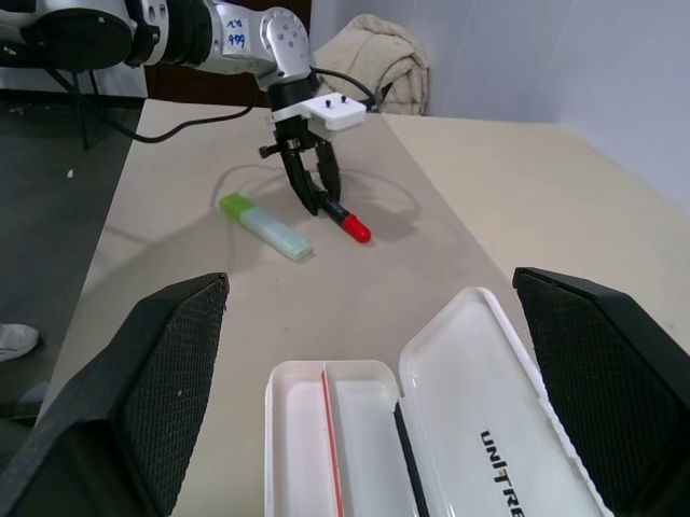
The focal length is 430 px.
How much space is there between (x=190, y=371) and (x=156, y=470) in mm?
18

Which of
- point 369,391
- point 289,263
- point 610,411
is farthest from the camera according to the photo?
point 289,263

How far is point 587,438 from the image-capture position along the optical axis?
0.075 m

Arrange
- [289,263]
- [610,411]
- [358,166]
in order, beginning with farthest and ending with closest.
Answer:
1. [358,166]
2. [289,263]
3. [610,411]

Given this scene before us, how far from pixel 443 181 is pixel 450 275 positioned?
0.207 meters

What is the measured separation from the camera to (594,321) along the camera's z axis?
73mm

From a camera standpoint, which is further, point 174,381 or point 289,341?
point 289,341

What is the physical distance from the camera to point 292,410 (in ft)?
0.922

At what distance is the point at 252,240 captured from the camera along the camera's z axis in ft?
1.361

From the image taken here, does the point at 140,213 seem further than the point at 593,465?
Yes

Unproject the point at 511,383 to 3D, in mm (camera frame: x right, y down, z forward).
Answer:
(84, 61, 205)

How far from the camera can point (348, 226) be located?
433mm

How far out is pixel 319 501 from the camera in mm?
236

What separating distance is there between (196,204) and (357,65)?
1.010 m

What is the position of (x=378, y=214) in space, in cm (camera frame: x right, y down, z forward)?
(4.5, -4.9, 48.2)

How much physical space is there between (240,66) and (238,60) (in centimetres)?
1.0

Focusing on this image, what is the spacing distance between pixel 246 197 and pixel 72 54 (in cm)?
19.4

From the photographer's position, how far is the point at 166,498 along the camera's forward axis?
0.218 feet

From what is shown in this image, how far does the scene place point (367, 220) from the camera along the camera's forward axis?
46.8cm

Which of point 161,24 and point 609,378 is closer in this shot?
point 609,378

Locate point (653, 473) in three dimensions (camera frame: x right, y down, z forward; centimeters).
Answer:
(4.5, 3.1, 6.1)

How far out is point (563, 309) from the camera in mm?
83

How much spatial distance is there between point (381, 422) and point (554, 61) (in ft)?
2.830
